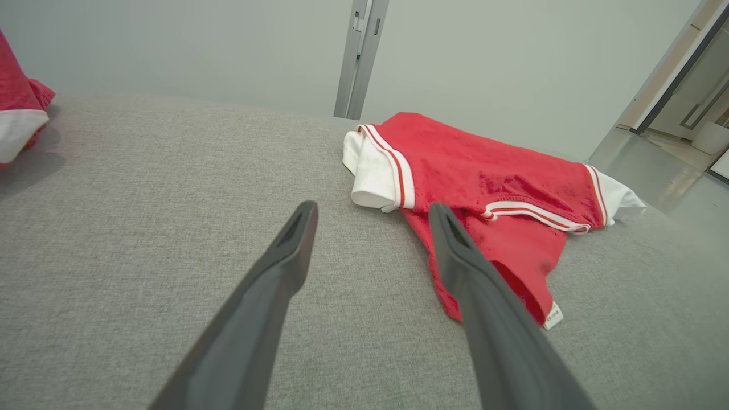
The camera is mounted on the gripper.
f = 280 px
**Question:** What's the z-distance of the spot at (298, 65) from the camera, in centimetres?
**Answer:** 66.2 cm

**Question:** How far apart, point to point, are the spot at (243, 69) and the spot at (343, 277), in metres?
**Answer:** 0.626 m

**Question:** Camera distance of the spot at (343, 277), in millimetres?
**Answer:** 201 mm

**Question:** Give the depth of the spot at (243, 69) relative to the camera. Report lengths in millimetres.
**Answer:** 641 mm

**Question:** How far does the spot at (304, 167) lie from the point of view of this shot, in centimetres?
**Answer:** 29.3 cm

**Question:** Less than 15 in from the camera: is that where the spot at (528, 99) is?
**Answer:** No

